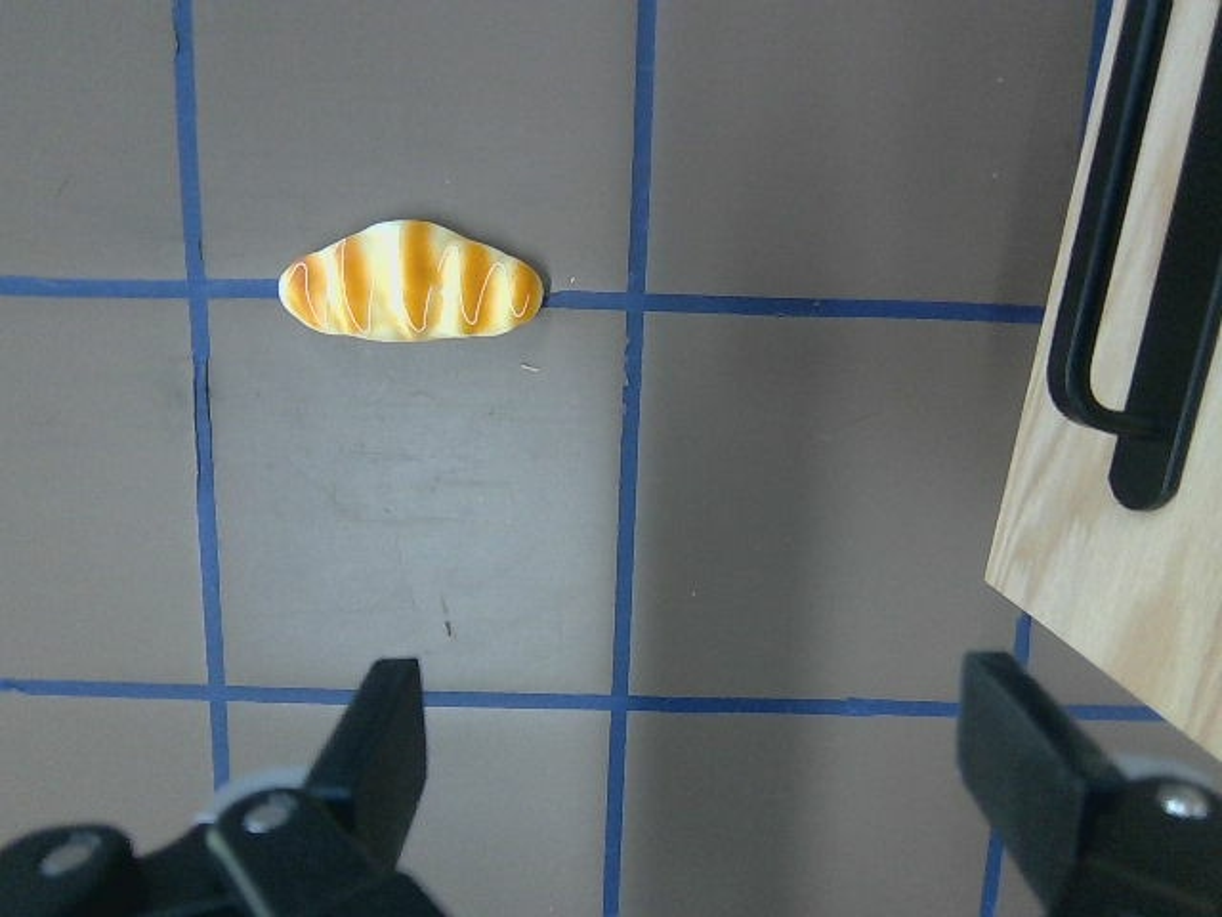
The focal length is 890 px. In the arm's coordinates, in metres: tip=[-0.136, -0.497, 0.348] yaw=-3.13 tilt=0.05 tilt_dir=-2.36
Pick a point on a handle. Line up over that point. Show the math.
Handle: at (1190, 287)
Where the gripper would land: (638, 420)
Offset right in the picture: about 0.166 m
Offset up in the picture: about 0.067 m
Picture right, in the arm's axes = (cos(yaw), sin(yaw)) = (cos(-3.13), sin(-3.13)) = (-1.000, -0.012)
Picture up, in the arm's axes = (-sin(yaw), cos(yaw)) = (0.012, -1.000)
Move = offset right * picture right + offset up * picture up = 0.166 * (-1.000, -0.012) + 0.067 * (0.012, -1.000) = (-0.165, -0.069) m
New position = tip + move = (-0.136, -0.497) + (-0.165, -0.069) = (-0.301, -0.566) m
Distance to move = sqrt((-0.165)^2 + (-0.069)^2) = 0.179 m
Lined up to begin with (within 0.02 m)? 0.179 >= 0.02, so no
